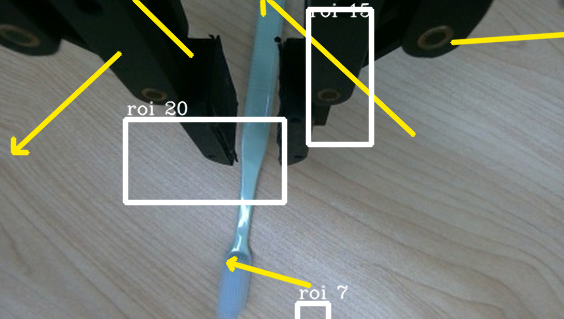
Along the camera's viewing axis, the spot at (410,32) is 5.5 centimetres out.
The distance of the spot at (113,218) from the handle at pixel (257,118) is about 8.3 centimetres.
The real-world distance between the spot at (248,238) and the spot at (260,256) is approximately 1.1 centimetres.
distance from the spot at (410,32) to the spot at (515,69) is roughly 12.7 centimetres
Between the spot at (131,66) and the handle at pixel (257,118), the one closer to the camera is the spot at (131,66).
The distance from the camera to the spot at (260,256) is 13.4 centimetres.
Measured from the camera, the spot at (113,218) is 13.6 centimetres away.
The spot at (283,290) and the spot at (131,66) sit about 11.2 centimetres from each other.
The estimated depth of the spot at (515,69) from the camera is 14.2 centimetres.
